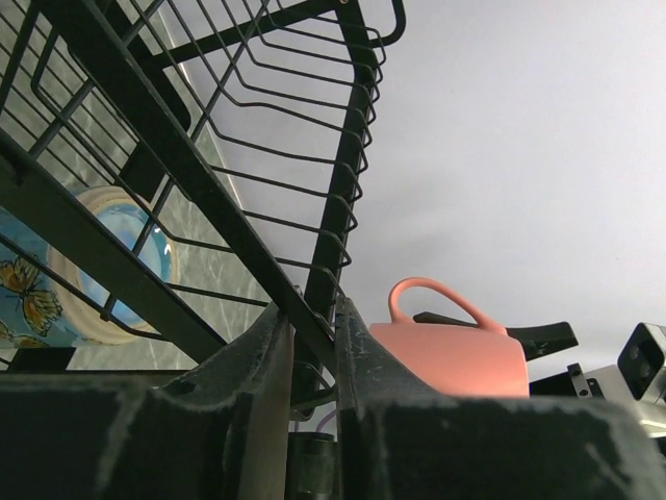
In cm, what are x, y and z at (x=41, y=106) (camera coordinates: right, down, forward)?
(-21.5, -10.5, 33.0)

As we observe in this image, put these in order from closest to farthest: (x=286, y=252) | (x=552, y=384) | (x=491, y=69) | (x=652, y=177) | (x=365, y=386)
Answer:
(x=365, y=386) → (x=552, y=384) → (x=491, y=69) → (x=652, y=177) → (x=286, y=252)

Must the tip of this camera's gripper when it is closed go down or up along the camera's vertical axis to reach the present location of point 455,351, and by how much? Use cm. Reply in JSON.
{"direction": "down", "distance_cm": 4.8}

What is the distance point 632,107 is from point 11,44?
1.870 ft

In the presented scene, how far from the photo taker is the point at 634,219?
1.822 ft

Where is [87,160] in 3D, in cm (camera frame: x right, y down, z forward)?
(-18.8, -6.8, 34.3)

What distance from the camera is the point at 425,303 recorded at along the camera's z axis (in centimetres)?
69.0

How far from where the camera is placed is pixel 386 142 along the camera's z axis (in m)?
0.558

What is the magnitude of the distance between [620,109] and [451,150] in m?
0.181

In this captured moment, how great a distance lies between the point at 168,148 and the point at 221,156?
0.526m

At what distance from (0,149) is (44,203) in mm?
14

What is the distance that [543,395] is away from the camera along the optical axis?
32.9cm

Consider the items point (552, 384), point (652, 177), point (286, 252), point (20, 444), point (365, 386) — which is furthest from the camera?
point (286, 252)

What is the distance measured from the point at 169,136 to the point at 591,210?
586 mm

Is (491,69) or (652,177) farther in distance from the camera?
(652,177)

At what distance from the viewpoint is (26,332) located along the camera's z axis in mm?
224

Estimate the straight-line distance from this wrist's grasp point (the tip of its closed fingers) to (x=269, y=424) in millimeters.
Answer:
72

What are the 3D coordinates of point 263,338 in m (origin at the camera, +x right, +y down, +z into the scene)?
(-0.016, 0.020, 0.102)

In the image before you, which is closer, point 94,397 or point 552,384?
point 94,397

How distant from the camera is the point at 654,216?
55.1 cm

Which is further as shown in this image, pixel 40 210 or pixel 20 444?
pixel 40 210

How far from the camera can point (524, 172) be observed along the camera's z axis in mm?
539

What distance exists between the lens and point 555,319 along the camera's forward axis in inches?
26.93

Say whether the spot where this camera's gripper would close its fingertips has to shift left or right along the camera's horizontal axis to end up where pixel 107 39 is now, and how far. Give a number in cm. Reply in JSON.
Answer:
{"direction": "left", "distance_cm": 3.2}

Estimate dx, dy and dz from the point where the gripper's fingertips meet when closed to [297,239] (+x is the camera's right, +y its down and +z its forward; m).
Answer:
(-0.049, -0.035, 0.543)

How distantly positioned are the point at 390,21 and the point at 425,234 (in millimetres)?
274

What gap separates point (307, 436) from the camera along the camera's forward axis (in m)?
0.488
